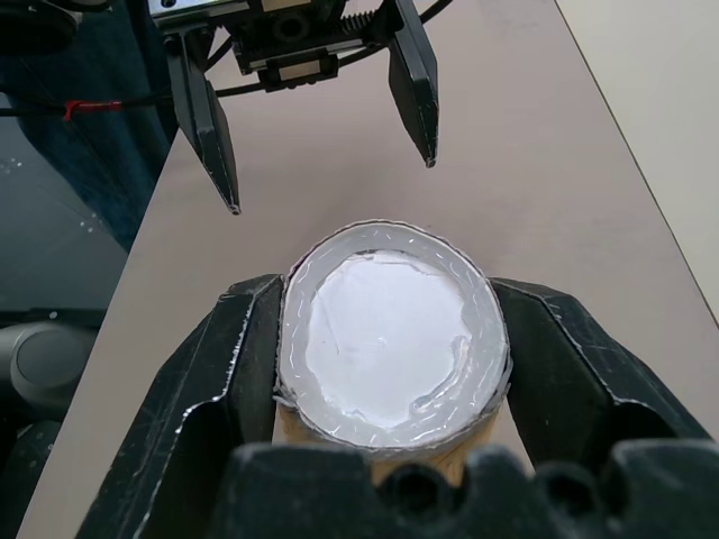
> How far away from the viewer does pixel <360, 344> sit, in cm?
It's about 9.3 cm away.
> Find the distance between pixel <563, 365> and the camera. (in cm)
About 6.9 cm.
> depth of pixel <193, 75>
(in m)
0.164 m, roughly.
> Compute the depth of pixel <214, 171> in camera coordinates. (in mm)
154 mm from the camera.
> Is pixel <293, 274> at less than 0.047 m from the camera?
No
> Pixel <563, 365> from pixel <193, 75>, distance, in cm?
I get 15.8 cm.
